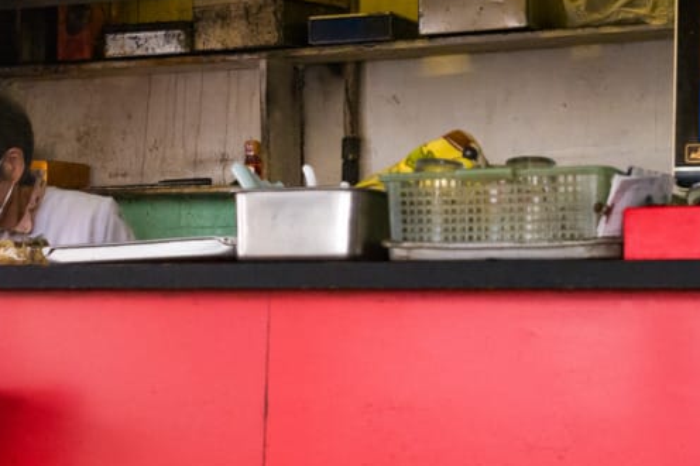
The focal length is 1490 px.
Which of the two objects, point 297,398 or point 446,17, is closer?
point 297,398

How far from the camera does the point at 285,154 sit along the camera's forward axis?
17.4 feet

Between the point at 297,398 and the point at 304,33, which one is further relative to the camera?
the point at 304,33

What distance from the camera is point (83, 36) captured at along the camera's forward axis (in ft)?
18.4

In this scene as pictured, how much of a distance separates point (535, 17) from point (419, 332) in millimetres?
2835

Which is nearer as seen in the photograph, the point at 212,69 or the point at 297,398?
the point at 297,398

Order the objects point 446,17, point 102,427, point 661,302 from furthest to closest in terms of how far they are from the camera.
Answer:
point 446,17 → point 102,427 → point 661,302

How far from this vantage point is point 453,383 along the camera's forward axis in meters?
2.07

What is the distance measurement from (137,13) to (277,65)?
0.90 m

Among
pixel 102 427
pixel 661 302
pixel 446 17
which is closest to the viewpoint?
pixel 661 302

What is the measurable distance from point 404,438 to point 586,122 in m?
3.11

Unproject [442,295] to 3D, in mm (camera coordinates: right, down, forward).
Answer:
(129, 87, 2092)

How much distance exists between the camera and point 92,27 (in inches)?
221

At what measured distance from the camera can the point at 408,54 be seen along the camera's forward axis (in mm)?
5162

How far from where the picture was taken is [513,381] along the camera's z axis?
2036 millimetres

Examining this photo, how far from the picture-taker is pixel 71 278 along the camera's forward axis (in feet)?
7.65

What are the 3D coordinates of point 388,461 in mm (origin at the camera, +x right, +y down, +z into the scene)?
(55, 318, 2110)

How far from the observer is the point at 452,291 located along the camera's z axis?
2.08 metres

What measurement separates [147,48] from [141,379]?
324cm

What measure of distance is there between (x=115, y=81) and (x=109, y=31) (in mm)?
309

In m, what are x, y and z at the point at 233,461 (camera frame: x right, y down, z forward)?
(-0.17, 0.33, 2.22)

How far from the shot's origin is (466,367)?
2.07 metres

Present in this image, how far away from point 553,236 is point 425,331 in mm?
224
